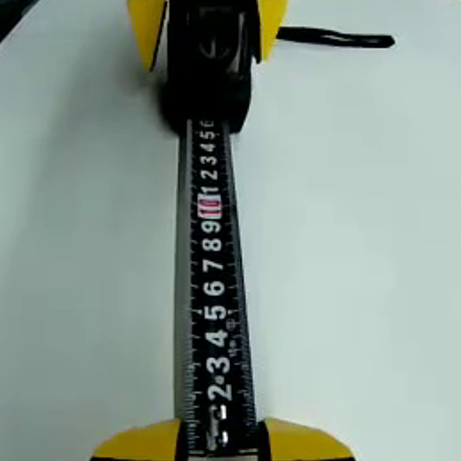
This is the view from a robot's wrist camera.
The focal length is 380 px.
**Question:** how wide would u say the tape measure is
**Answer:** around 2.3 centimetres

